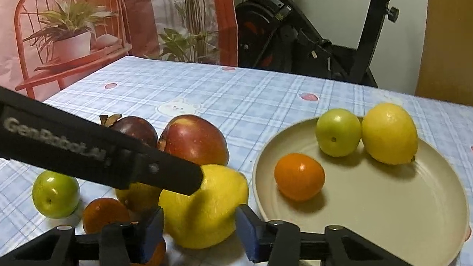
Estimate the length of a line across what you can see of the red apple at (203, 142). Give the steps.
Actual span ≈ 5.5 cm
Edges: (165, 128), (228, 151)
Span in pixels = √((228 - 165)² + (151 - 128)²) = 67 px
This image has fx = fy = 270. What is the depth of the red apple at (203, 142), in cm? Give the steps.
Depth = focal length × actual span / span in pixels = 270 × 5.5 / 67 = 22.2 cm
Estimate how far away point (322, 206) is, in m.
0.196
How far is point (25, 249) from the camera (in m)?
0.068
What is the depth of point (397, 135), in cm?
18.5
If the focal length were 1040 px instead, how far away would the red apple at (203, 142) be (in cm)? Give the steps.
Depth = focal length × actual span / span in pixels = 1040 × 5.5 / 67 = 85.4 cm
